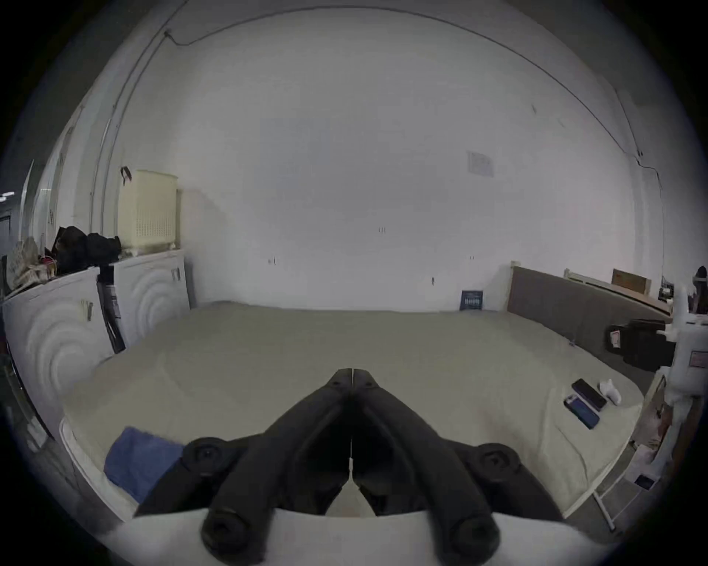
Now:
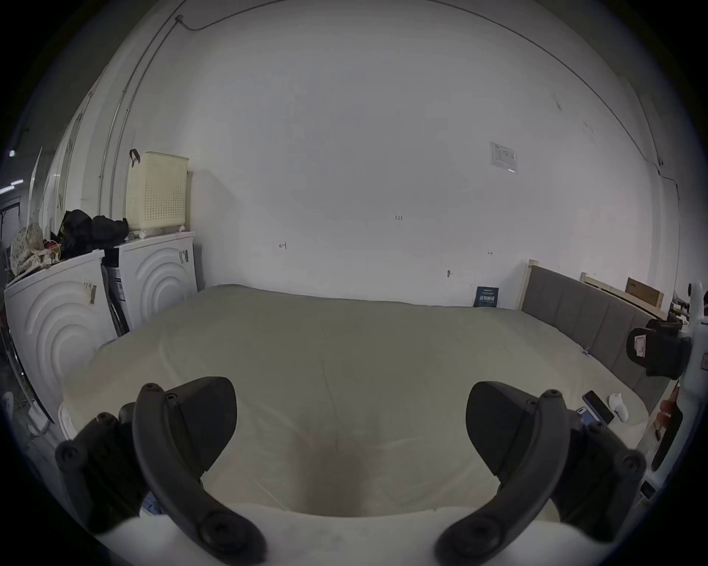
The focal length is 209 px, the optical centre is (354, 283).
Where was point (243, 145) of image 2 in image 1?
[231, 163]
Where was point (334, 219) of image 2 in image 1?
[320, 234]
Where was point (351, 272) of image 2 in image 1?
[339, 284]
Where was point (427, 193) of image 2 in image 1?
[409, 204]
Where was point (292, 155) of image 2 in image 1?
[279, 173]
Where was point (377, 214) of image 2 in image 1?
[361, 227]
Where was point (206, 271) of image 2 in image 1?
[198, 287]
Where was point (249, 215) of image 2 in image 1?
[238, 232]
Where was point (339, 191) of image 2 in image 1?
[324, 206]
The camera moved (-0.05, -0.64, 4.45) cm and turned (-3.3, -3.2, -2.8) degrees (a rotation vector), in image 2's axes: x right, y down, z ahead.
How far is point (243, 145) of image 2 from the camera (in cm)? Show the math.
In image 1: (231, 163)
Lens distortion: too large to triangulate
Depth by eye: about 97.6 cm
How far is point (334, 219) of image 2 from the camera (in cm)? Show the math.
In image 1: (320, 234)
Lens distortion: small
With the camera's turn undone = (320, 234) rotated by (3.3, 3.2, 2.8) degrees = (334, 220)
Shift in y = 220 - 219 = 1 px, too small to triangulate
Depth by eye: about 110.1 cm
